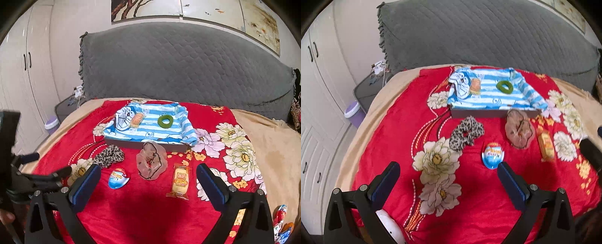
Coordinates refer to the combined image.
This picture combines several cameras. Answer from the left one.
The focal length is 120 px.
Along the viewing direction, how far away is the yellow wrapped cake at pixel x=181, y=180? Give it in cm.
26.0 cm
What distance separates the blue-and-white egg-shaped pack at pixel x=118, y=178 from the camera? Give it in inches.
11.4 in
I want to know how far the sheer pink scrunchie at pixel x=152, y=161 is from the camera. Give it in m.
0.304 m
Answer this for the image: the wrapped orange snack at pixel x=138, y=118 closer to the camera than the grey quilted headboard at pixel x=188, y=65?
yes
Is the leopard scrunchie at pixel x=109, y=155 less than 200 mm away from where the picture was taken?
no
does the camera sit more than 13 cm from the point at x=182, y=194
yes
